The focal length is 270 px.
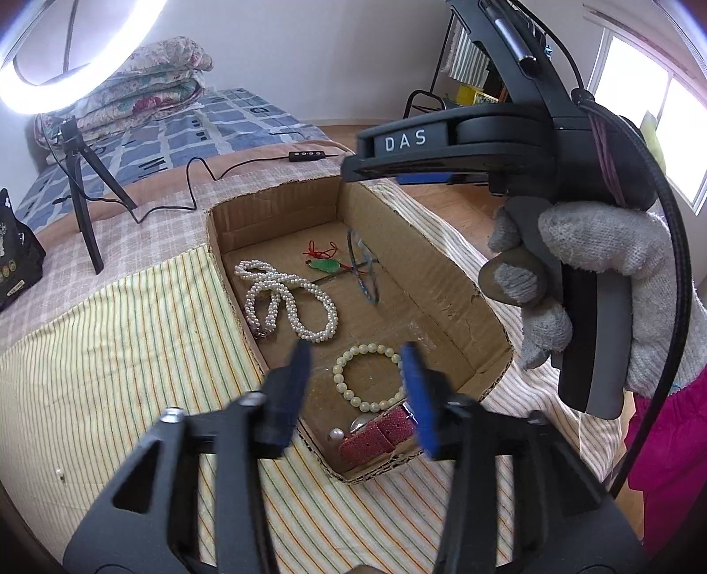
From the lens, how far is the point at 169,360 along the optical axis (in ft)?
0.61

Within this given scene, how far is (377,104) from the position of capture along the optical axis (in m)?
1.70

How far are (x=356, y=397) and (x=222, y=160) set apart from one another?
465mm

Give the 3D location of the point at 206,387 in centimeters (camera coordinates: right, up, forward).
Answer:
(-11.7, -8.6, 17.9)

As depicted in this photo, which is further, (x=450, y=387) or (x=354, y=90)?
(x=354, y=90)

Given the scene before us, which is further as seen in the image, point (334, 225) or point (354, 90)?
point (354, 90)

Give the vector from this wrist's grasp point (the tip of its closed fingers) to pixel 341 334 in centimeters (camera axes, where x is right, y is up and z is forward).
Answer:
(-1.1, -1.4, 10.3)

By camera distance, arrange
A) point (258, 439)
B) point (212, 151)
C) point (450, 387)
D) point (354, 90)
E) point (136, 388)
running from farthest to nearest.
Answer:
point (354, 90), point (212, 151), point (136, 388), point (450, 387), point (258, 439)

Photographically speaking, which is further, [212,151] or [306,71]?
[306,71]

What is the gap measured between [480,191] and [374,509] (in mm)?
1506

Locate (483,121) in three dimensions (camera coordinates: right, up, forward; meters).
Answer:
(0.040, 0.049, 0.067)

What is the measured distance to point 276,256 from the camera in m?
0.28

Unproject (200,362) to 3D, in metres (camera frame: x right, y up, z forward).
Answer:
(-0.128, -0.069, 0.192)

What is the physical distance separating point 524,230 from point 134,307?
0.32 meters

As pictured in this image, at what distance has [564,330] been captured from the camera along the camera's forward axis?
8.8 cm

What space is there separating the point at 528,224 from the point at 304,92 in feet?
5.72

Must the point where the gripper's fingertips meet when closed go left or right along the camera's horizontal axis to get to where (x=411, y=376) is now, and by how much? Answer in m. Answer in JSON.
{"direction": "right", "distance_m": 0.021}

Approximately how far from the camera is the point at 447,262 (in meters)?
0.23

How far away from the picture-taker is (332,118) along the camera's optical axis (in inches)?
63.94

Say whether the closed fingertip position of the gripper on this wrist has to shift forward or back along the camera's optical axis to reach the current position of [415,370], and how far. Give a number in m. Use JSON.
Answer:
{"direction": "back", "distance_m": 0.036}

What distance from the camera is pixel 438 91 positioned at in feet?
5.29

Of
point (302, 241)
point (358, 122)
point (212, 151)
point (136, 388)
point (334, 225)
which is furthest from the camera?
point (358, 122)

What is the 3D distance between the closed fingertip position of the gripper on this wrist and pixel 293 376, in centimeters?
4.7

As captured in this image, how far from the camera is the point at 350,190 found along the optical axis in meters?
0.31

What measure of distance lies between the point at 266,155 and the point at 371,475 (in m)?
0.52

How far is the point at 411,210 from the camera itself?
0.39 m

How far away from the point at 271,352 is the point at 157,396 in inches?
4.30
